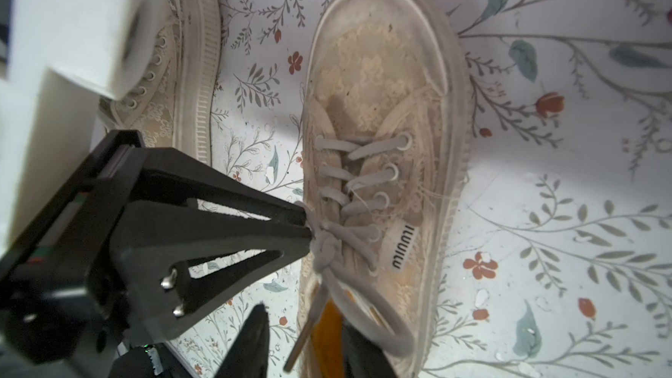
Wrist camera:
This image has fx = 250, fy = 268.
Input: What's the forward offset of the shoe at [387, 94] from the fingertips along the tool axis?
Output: 80 mm
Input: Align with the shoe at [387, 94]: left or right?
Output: Right
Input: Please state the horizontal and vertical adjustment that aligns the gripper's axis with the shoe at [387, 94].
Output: 44 mm right, 63 mm up
